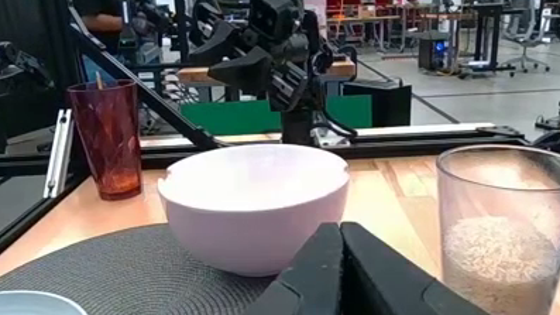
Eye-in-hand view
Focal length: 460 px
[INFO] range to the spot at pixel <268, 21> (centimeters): 57.7
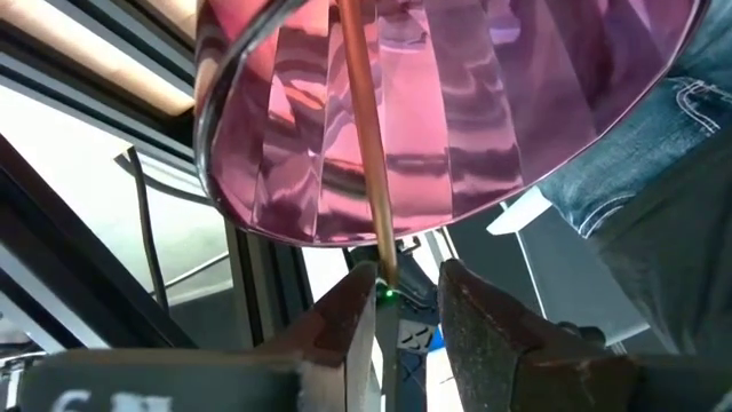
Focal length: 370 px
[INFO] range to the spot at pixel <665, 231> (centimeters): 43.6
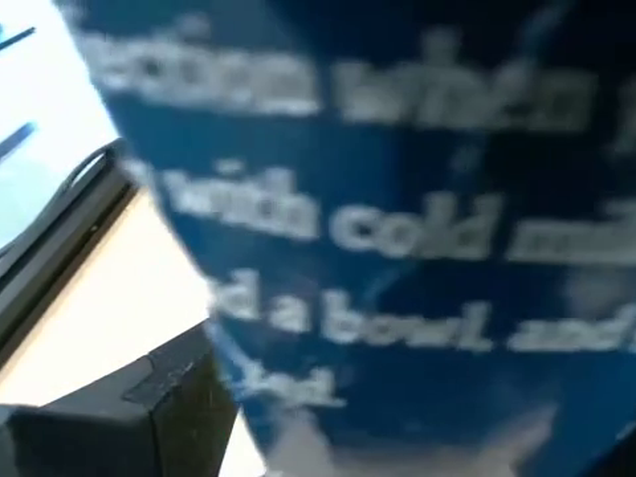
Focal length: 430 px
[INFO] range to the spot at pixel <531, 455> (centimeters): 6.6
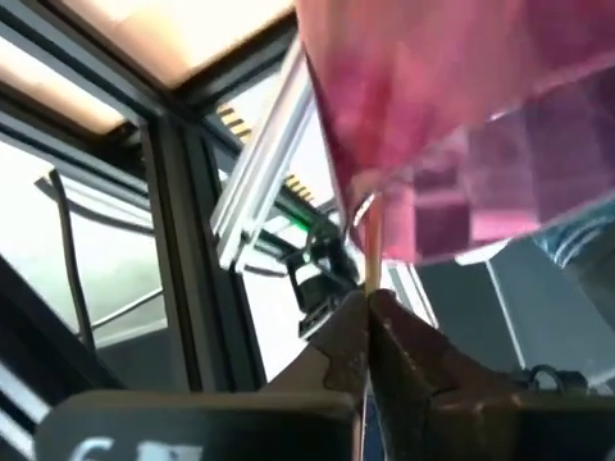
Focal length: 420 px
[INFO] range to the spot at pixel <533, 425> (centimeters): 3.4
